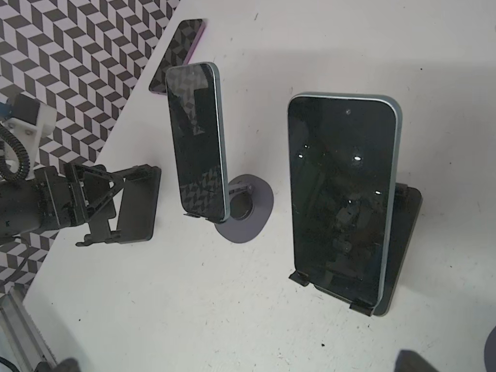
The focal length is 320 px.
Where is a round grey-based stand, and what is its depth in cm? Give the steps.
Position in the image: (249, 191)
Edge pixels: (234, 242), (257, 177)
Size in pixels = √((257 − 234)² + (242 − 177)²) = 69 px
Actual size ≈ 8.2 cm
Depth = focal length × actual size ÷ size in pixels = 320 × 8.2 ÷ 69 = 38.0 cm
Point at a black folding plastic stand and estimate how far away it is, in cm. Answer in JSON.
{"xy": [408, 197], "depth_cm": 30.1}
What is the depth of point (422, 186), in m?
0.303
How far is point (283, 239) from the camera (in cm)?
36.2
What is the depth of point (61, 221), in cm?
35.9
